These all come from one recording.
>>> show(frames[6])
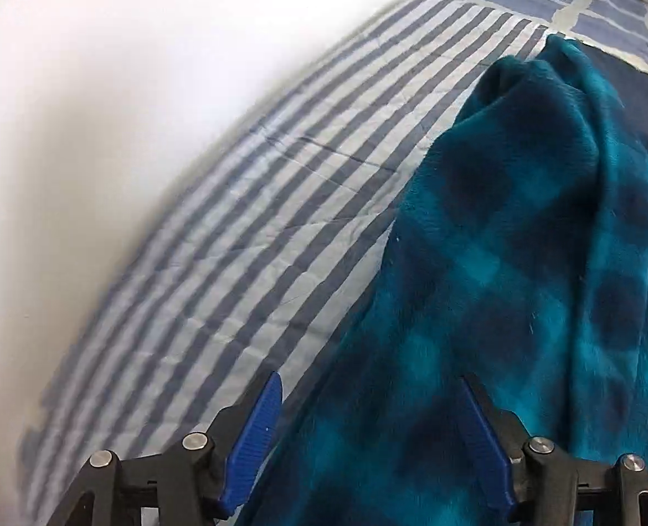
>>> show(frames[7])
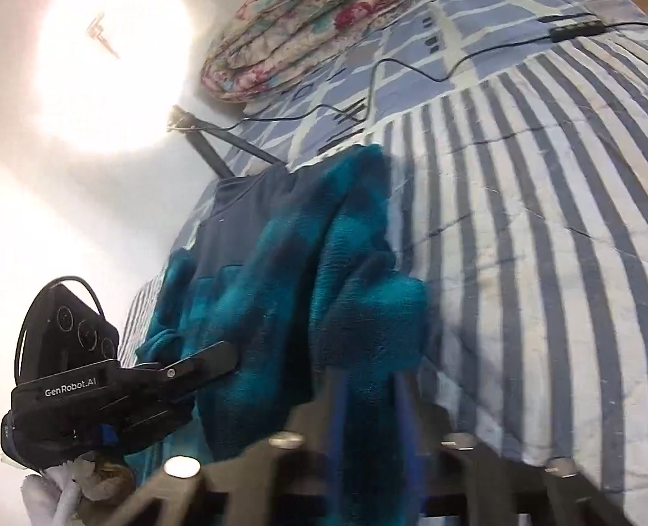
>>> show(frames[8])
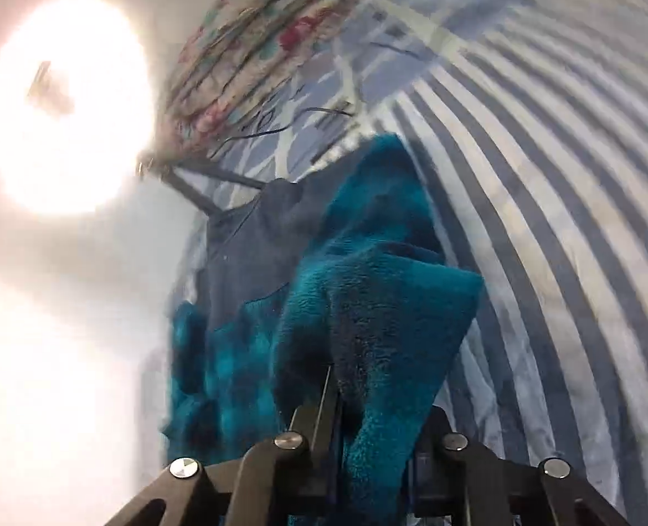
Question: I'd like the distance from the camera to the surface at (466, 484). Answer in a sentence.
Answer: The camera is separated from the surface at (466, 484) by 55 millimeters.

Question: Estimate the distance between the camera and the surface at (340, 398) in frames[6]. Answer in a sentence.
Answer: In camera coordinates, the surface at (340, 398) in frames[6] has a depth of 144 millimeters.

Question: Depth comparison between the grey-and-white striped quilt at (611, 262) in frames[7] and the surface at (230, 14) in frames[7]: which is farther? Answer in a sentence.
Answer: Of the pair the grey-and-white striped quilt at (611, 262) in frames[7] and the surface at (230, 14) in frames[7], the one farther out is the surface at (230, 14) in frames[7].

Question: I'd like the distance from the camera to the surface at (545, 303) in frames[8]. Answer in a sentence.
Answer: The camera is separated from the surface at (545, 303) in frames[8] by 124 millimeters.

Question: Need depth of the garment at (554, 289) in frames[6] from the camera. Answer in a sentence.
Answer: From where the picture was taken, the garment at (554, 289) in frames[6] is about 138 millimeters away.

